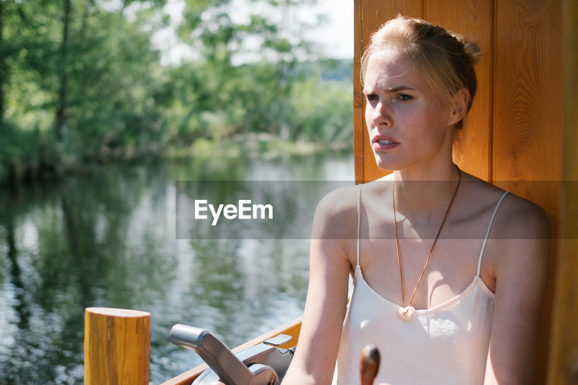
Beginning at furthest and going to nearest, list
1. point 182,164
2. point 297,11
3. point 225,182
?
point 297,11 → point 182,164 → point 225,182

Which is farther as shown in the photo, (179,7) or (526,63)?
(179,7)

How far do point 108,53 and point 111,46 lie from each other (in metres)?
1.20

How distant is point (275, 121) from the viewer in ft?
95.3

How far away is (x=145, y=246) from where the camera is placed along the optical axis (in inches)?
415

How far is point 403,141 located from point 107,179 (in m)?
18.3

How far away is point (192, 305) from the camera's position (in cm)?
737

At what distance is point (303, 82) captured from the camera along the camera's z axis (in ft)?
98.2

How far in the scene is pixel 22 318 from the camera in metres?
6.87

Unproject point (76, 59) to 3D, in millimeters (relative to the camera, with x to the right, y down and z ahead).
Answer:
(-6076, -3789, 19066)

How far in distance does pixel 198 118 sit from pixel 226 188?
35.4 ft

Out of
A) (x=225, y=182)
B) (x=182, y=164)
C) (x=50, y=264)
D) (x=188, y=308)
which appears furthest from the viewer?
(x=182, y=164)

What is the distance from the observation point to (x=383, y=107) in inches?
56.6

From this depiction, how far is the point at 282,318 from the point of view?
7085 millimetres

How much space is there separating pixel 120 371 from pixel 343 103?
30.7 metres

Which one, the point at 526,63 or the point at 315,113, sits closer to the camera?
the point at 526,63

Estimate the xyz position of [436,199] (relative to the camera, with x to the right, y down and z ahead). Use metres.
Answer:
(0.34, 0.02, 1.52)

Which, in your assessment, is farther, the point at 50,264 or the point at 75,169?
the point at 75,169

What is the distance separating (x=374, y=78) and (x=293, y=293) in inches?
270

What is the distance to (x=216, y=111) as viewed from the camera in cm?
2803

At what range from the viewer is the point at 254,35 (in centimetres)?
2834

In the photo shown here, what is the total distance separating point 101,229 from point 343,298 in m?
10.8

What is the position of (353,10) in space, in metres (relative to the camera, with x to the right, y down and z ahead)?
(0.20, -0.56, 2.06)
